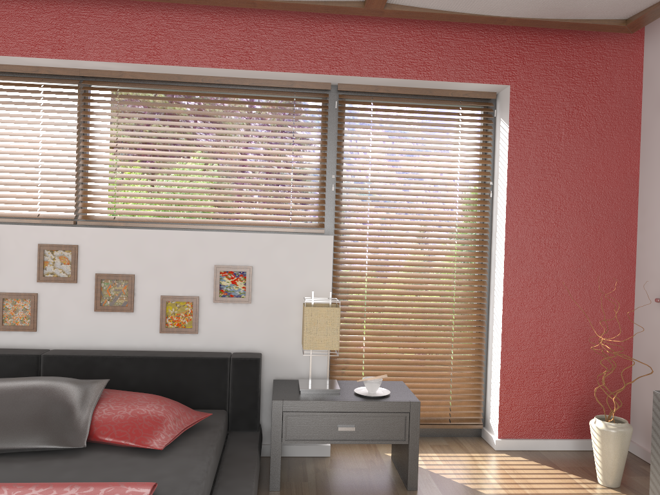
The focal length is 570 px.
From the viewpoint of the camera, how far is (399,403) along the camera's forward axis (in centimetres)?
270

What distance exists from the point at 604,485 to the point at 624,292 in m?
1.12

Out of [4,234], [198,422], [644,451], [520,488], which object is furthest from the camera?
[644,451]

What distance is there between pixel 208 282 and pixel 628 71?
2700 millimetres

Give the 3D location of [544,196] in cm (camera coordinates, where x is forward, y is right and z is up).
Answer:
(331, 124, 30)

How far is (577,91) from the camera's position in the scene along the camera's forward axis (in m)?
3.32

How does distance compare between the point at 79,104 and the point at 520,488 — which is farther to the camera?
the point at 79,104

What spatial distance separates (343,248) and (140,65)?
60.2 inches

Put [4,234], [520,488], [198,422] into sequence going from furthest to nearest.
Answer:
[4,234] > [520,488] > [198,422]

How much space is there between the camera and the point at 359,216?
3.39 m

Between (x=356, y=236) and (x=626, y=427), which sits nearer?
(x=626, y=427)

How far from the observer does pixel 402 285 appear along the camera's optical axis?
135 inches

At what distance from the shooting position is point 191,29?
123 inches

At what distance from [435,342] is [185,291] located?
1.50 m

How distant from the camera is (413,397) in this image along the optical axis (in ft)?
9.08

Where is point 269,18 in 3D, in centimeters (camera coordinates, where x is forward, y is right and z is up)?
(317, -34, 127)

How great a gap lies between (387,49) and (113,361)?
223cm

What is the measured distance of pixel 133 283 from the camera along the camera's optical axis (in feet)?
9.88

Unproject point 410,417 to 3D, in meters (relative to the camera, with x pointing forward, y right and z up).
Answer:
(2.70, 0.38, -0.80)

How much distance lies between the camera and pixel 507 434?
130 inches

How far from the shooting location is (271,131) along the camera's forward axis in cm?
341

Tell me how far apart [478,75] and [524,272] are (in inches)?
45.8

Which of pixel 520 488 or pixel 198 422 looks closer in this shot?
pixel 198 422
